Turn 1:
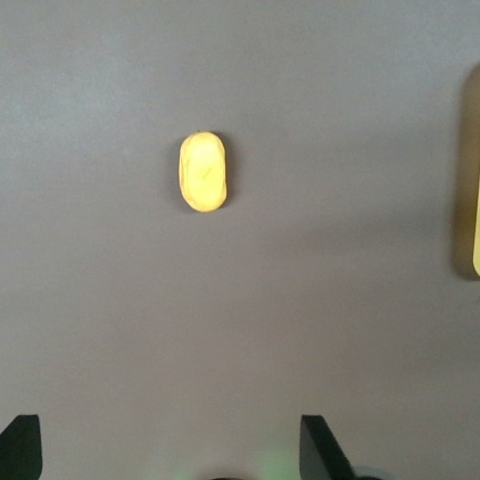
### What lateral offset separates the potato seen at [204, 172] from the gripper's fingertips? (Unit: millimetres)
right: 15mm

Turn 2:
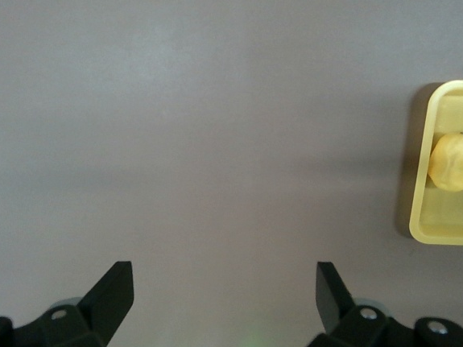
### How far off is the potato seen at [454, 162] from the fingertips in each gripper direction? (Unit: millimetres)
right: 311mm, then up: 41mm, then forward: 285mm

